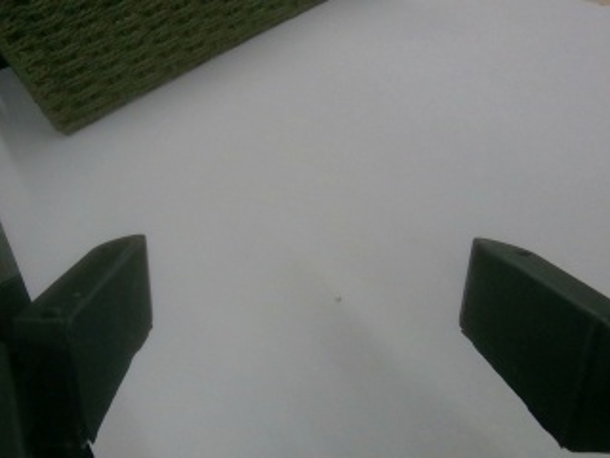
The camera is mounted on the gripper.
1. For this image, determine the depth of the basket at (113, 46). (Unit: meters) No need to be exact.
Approx. 0.33 m
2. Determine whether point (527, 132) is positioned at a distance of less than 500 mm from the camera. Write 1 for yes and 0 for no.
1
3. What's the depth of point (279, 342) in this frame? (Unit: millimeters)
Approx. 210 mm
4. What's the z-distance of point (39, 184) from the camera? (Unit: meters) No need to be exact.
Approx. 0.30 m
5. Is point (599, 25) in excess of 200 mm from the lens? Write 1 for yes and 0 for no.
1
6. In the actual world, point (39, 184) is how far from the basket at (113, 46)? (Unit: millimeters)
Approx. 127 mm
